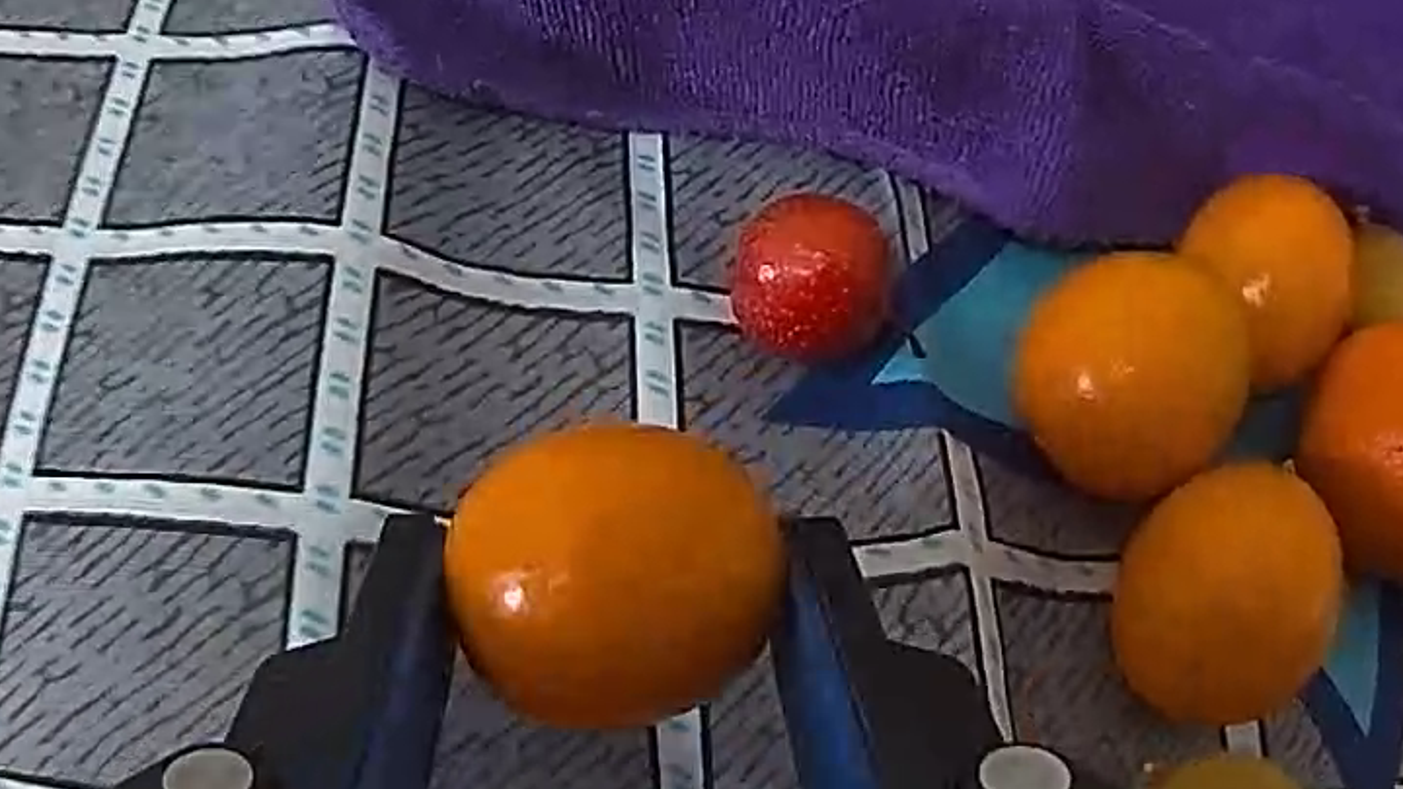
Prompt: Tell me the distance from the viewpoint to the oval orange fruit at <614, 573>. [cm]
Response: 9.9 cm

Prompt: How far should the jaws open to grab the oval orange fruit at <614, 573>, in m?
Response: 0.031 m

